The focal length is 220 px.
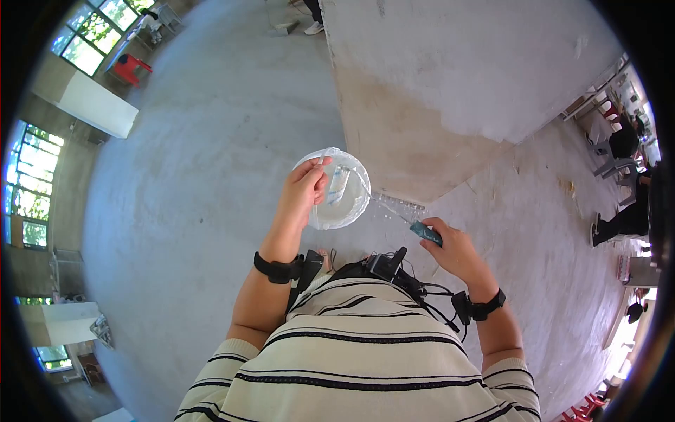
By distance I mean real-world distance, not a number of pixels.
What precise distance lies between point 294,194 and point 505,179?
173.8 centimetres

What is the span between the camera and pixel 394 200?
1.388 meters

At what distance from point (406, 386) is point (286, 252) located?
245 millimetres

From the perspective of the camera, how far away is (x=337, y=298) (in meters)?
0.345

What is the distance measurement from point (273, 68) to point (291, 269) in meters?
1.906

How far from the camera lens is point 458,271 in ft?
1.047

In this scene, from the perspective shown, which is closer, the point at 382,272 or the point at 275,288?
the point at 275,288

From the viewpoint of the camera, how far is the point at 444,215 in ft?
4.471

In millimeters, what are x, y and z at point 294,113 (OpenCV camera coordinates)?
(-327, -802, 1558)

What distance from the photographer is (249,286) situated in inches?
12.41

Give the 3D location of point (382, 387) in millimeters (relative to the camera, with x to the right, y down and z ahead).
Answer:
(44, 163, 154)

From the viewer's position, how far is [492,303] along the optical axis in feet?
0.923

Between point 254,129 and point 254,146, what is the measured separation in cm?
15.5

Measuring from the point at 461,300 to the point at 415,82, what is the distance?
454 mm

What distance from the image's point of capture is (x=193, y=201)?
5.195 ft

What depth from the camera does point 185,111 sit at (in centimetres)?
164.0

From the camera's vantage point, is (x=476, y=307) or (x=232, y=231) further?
(x=232, y=231)

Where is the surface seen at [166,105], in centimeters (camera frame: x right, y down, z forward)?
(-187.1, -120.7, 159.6)

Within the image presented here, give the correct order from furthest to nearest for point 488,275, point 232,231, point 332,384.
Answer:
point 232,231, point 488,275, point 332,384

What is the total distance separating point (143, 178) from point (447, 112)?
2683 mm

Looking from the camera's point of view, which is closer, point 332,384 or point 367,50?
point 332,384

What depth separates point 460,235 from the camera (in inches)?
13.20

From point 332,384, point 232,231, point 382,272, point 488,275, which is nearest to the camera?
point 332,384
